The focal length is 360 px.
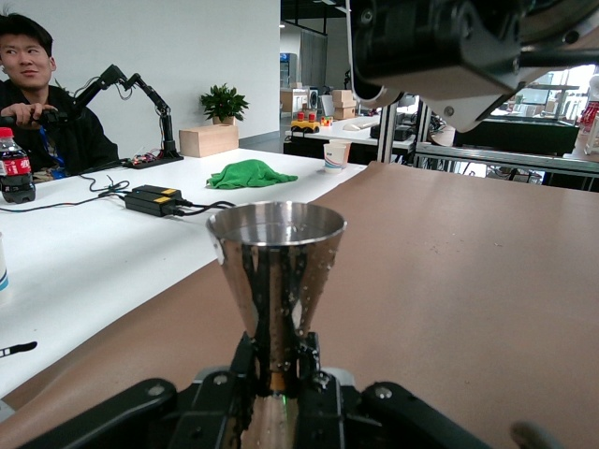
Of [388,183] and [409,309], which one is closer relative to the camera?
[409,309]

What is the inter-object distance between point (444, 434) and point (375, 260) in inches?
19.47

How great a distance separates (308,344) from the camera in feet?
0.497

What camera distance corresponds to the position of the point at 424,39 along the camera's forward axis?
0.148 m

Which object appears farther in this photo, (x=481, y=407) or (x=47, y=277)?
(x=47, y=277)

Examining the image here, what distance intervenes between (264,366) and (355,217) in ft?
2.128

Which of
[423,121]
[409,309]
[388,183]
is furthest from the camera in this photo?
[423,121]

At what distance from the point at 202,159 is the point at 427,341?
106.6 cm

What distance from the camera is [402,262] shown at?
57.7cm

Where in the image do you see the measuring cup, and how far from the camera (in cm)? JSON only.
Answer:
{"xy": [277, 271], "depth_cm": 10.6}

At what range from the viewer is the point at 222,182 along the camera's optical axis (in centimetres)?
96.0

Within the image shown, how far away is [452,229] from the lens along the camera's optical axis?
0.714 meters

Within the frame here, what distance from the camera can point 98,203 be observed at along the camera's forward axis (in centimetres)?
81.8

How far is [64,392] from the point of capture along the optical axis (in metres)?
0.311

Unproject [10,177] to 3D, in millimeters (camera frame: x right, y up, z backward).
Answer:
(-626, 110, -772)

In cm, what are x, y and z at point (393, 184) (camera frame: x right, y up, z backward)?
(25.5, 12.3, -101.5)

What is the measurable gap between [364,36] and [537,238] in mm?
682

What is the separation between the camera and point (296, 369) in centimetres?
13.2
